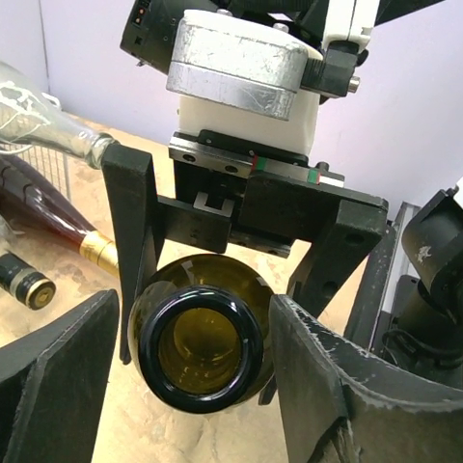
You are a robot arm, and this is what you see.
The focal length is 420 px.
the wine bottle at (19, 192) fingertip range - 36 centimeters.
